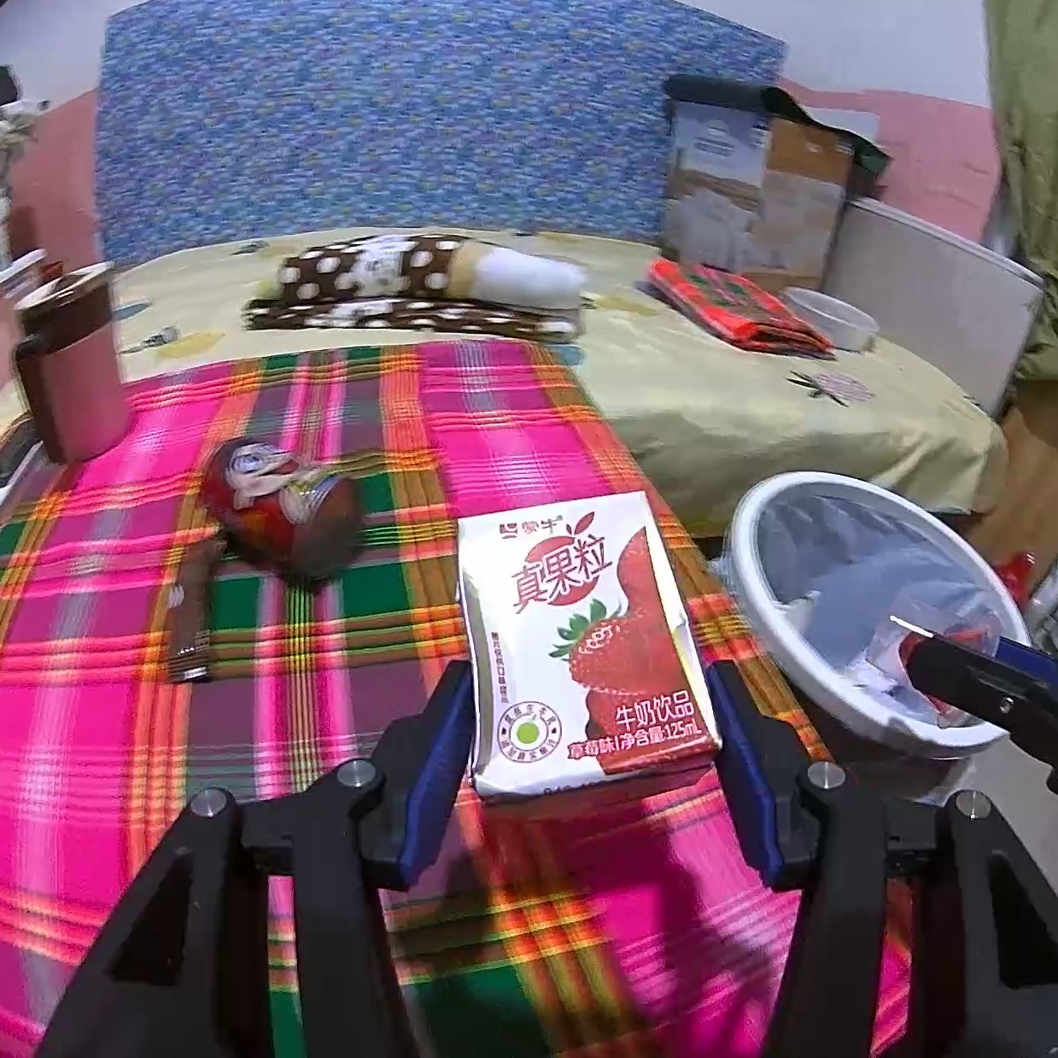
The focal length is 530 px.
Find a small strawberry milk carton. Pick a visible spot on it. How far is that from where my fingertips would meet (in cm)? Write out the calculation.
Where the fingertips would meet: at (587, 675), depth ≈ 13.1 cm
Small strawberry milk carton: at (588, 632), depth ≈ 11.2 cm
Forward = object depth - fingertip depth = 11.2 - 13.1 = -1.9 cm
Right of the fingertips ≈ 0.0 cm
Down from the fingertips ≈ -1.5 cm
Distance = √(forward² + right² + down²) = √((-1.9)² + 0.0² + (-1.5)²) = 2.4 cm
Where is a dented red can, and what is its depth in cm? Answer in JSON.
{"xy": [281, 504], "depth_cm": 20.5}
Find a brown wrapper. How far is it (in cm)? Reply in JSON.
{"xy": [191, 623], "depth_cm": 18.5}
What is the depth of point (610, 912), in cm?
14.5
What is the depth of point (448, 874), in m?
0.147
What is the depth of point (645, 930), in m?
0.141
